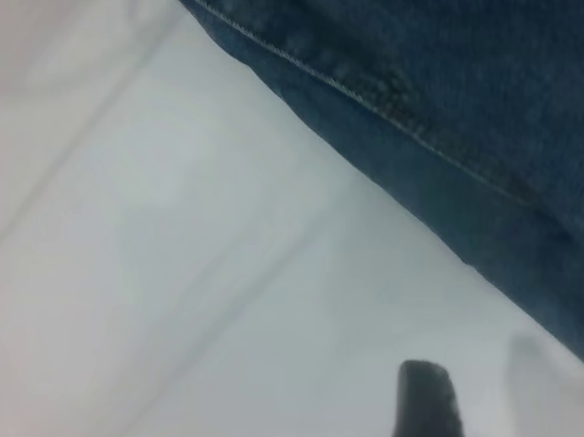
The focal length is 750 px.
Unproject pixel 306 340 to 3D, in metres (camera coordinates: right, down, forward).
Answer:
(0.006, 0.051, 0.312)

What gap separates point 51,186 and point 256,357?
0.13m

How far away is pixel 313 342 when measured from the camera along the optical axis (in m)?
0.31

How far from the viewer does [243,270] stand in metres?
0.33

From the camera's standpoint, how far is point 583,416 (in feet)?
0.89

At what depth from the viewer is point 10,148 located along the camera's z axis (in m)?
0.37

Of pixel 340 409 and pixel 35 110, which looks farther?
pixel 35 110

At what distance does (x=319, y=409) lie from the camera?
0.31 meters

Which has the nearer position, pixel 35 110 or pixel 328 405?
pixel 328 405

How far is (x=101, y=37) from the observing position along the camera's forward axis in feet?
1.20

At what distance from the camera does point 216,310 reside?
1.071 ft

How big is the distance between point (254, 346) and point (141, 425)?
60 millimetres

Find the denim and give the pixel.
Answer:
[523, 69]

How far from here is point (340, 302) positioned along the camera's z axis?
309 millimetres

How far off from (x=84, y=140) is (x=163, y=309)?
9.0 centimetres

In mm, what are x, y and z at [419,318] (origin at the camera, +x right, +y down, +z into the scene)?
(51, 40, 297)

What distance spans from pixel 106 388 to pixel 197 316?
51 mm
